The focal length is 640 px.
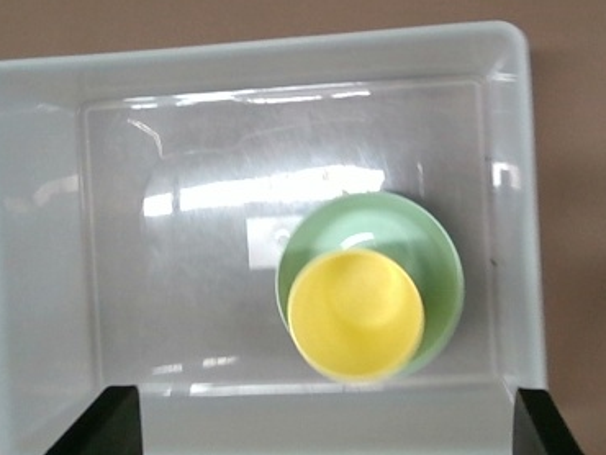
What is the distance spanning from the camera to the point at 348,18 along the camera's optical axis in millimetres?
439

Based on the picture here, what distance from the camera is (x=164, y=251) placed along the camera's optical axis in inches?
18.58

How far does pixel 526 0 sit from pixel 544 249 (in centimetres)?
17.3

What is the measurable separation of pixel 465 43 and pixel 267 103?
155 mm

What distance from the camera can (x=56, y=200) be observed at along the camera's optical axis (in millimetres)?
459

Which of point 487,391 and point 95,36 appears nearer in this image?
point 487,391

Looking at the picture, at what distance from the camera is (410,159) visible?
1.432ft

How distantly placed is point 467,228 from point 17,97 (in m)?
0.307

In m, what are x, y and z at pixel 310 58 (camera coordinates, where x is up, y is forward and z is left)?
(0.102, 0.378, -0.005)

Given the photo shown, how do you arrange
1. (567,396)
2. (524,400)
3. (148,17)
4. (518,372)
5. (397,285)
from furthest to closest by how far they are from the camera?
(148,17) > (567,396) > (518,372) > (397,285) > (524,400)

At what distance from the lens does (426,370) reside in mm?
446

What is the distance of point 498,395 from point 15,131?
36.3 cm

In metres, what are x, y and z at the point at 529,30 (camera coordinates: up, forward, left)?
(0.136, 0.417, -0.156)

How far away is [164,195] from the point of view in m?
0.469

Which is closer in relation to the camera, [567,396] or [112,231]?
[567,396]

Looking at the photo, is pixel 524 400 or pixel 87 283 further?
pixel 87 283

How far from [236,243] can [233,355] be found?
0.267 ft

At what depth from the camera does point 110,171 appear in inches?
18.68

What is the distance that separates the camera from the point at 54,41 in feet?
1.571

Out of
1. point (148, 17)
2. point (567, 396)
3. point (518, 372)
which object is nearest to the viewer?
point (518, 372)

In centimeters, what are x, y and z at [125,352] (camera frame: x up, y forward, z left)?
(-9.0, 48.3, 12.8)

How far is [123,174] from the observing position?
47.3 cm

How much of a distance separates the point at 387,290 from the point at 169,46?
244 mm
